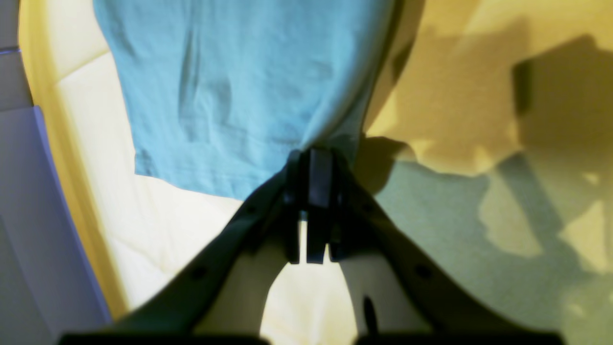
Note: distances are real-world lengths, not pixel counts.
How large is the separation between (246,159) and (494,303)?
0.513 ft

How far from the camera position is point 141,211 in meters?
0.31

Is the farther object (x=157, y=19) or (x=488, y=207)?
(x=157, y=19)

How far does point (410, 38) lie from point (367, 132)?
0.04 meters

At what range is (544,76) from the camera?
86mm

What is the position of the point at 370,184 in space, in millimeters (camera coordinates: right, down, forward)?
(30, 5, 134)

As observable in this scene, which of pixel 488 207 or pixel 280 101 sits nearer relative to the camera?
pixel 488 207

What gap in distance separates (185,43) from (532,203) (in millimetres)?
214

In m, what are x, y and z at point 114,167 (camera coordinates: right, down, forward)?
(-0.240, -0.009, 0.314)

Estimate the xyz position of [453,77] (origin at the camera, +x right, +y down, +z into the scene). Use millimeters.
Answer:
(55, -38, 101)

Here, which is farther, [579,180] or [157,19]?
[157,19]

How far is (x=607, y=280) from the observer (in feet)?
0.30

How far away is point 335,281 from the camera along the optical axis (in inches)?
6.29

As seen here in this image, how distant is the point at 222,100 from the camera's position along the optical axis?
17.3 cm

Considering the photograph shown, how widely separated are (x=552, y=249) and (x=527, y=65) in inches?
2.72

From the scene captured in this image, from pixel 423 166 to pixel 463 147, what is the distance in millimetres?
18

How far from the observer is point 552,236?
97 millimetres

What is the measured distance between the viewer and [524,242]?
0.10m

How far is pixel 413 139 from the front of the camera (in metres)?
0.12

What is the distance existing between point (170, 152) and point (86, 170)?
0.767 feet

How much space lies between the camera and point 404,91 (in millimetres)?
113

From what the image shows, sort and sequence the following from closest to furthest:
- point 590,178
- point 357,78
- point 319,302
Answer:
1. point 590,178
2. point 357,78
3. point 319,302

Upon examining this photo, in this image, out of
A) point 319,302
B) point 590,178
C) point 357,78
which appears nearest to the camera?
point 590,178
